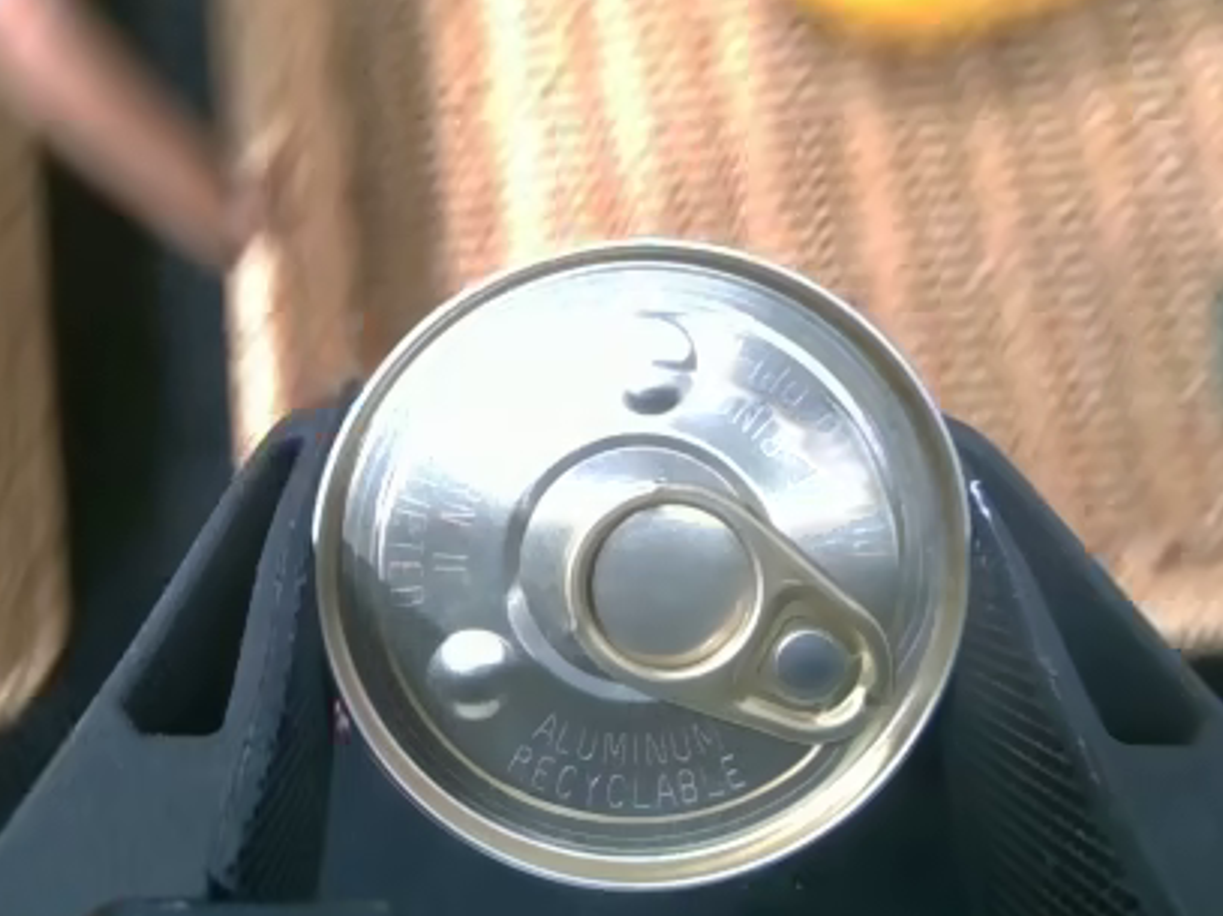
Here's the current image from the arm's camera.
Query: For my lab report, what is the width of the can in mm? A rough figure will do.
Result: about 69 mm
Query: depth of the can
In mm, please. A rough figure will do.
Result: about 101 mm
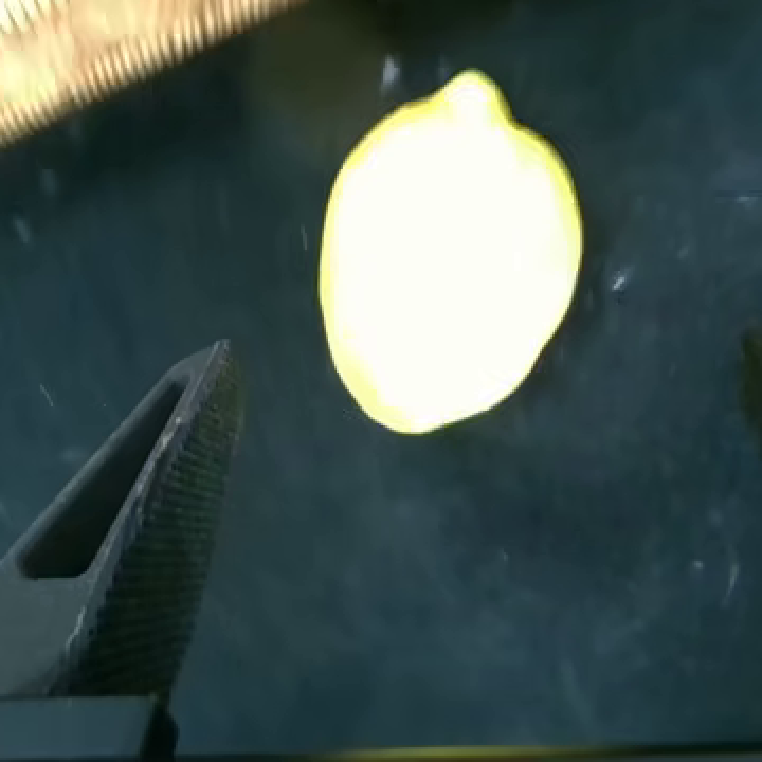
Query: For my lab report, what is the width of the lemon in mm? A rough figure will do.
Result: about 73 mm
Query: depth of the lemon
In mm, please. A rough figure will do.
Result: about 153 mm
